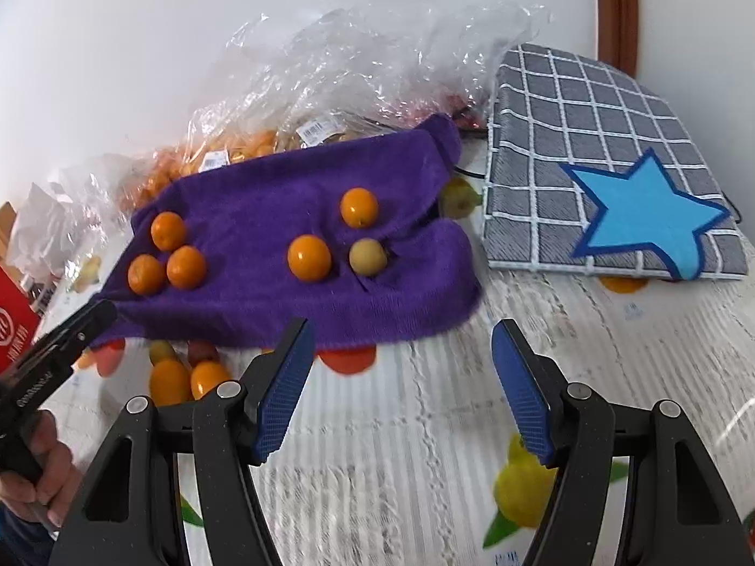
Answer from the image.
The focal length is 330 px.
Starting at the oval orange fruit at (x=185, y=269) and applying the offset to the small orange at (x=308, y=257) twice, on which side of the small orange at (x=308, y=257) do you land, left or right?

Right.

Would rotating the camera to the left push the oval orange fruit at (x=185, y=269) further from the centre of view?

No.

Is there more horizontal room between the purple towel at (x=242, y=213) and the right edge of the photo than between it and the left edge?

Yes.

